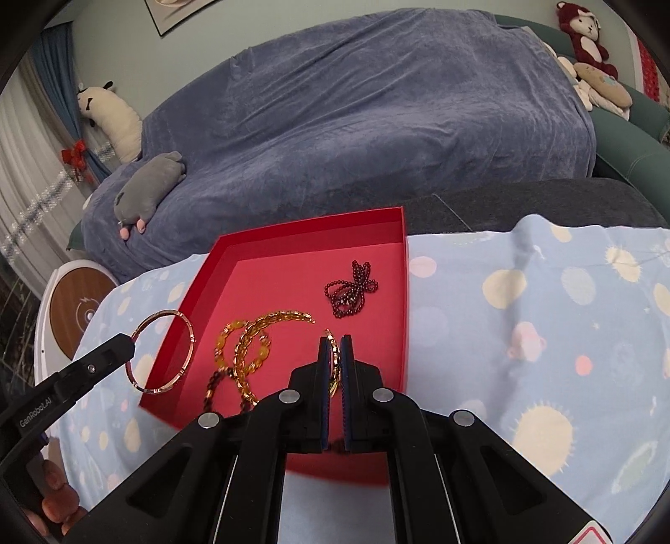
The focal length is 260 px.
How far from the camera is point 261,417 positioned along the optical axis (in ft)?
0.221

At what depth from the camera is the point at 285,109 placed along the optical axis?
90.5 centimetres

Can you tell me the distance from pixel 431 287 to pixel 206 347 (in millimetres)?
257

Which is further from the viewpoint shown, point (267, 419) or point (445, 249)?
point (445, 249)

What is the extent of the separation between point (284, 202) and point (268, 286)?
20.61 inches

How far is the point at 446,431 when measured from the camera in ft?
0.217

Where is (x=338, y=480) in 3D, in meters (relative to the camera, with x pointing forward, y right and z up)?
(0.149, 0.001, -0.145)

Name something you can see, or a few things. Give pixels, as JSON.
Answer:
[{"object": "gold chain cuff", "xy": [241, 353]}]

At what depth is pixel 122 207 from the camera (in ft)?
2.633

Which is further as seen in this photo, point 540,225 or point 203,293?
point 203,293

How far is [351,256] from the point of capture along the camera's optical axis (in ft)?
0.972

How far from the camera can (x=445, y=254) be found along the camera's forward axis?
0.851ft

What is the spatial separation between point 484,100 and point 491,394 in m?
0.981

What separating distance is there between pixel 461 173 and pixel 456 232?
53.3 centimetres

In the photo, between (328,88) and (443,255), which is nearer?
(443,255)

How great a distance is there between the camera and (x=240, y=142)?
3.262ft

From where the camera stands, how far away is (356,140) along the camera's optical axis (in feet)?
2.243

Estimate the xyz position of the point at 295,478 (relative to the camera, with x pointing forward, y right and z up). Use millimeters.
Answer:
(157, -32, -153)
